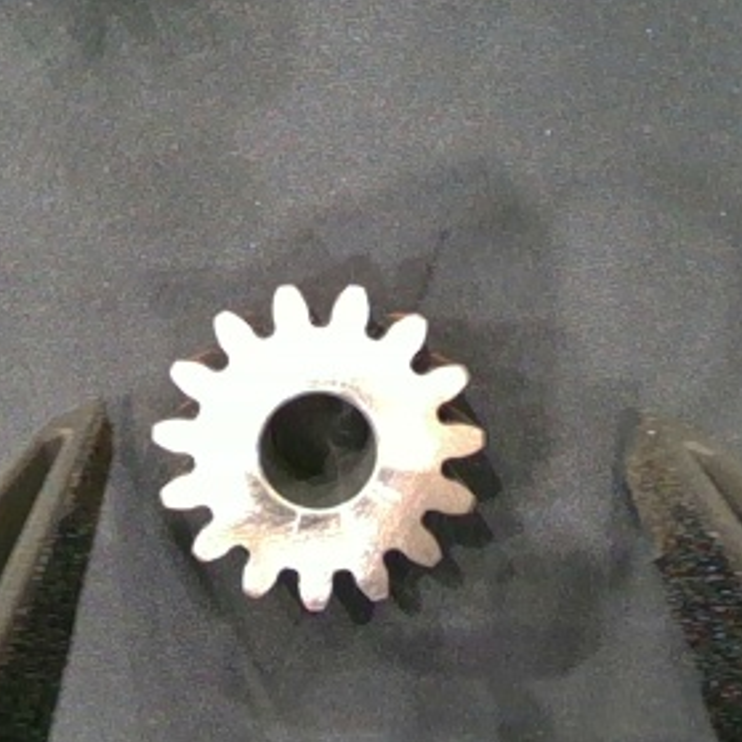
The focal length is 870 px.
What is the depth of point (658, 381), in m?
0.132
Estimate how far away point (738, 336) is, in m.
0.130
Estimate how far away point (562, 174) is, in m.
0.126
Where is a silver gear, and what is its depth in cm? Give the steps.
Pixel: (312, 357)
Endpoints: (295, 289), (338, 571)
Apparent span = √((338 - 295)² + (571 - 289)²) = 285 px
Physical span ≈ 3.5 cm
Depth = focal length × physical span / apparent span = 870 × 3.5 / 285 = 10.7 cm
